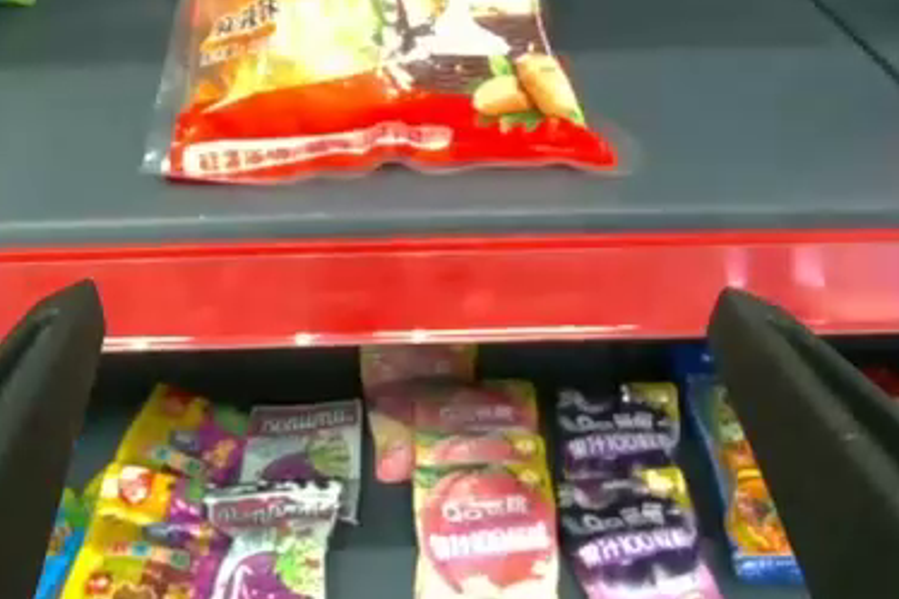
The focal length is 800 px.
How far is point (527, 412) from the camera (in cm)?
71.4
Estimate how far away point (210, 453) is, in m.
0.70
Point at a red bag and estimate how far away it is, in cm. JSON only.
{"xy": [390, 44], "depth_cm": 29.7}
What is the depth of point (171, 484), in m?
0.67
